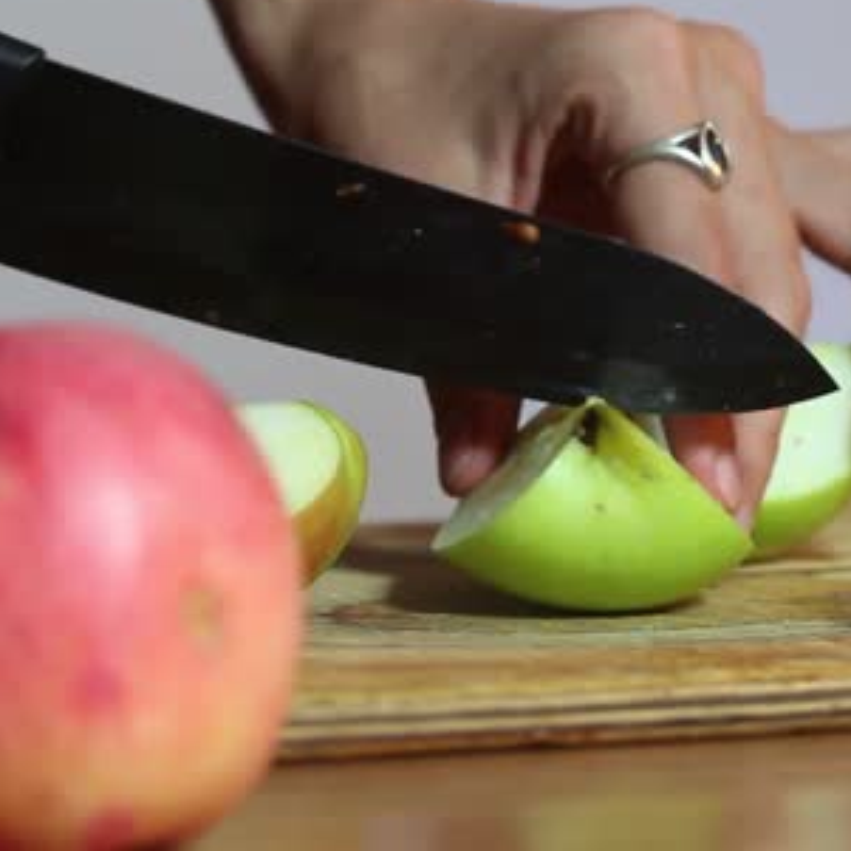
The knife @ (318, 247) lies at a distance from the silver ring @ (685, 154) of about 10.1 cm.
The camera sees the knife @ (318, 247) at a depth of 57.7 cm.
The depth at the silver ring @ (685, 154) is 65.0 cm.
